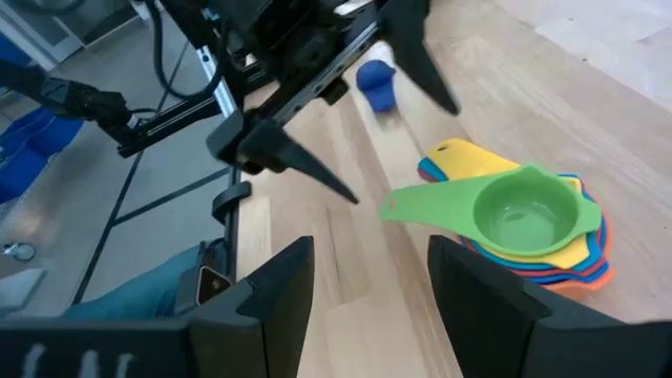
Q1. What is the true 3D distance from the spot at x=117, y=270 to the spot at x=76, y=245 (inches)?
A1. 27.7 inches

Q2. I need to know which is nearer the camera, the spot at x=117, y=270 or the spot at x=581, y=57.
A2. The spot at x=581, y=57

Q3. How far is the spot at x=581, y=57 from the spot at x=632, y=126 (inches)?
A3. 4.4 inches

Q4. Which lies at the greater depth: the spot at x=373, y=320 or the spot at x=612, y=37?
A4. The spot at x=612, y=37

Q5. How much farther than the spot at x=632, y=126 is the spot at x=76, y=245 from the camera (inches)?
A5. 84.1 inches

